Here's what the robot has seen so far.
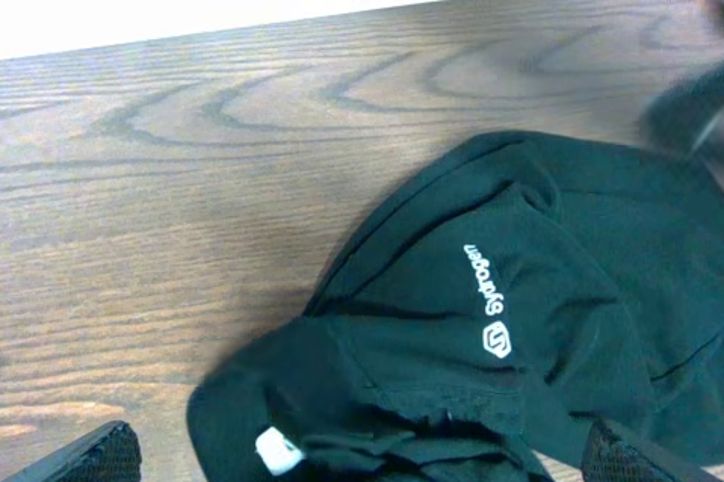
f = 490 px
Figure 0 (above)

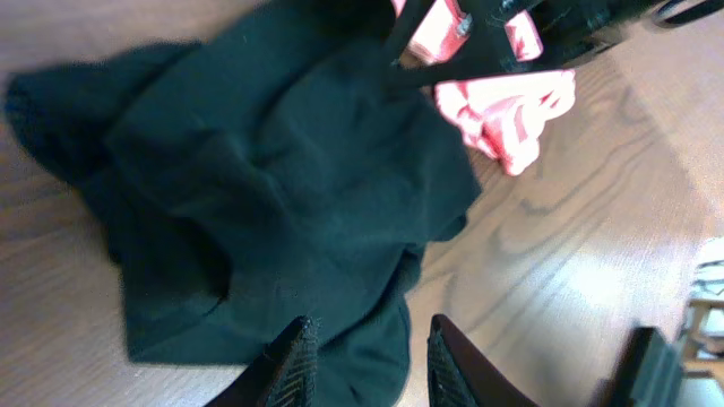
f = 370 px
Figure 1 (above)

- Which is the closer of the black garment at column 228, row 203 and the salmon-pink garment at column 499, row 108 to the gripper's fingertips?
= black garment
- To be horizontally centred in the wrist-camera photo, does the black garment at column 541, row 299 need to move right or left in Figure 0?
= left
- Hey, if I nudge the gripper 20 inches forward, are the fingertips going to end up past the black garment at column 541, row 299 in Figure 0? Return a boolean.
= true
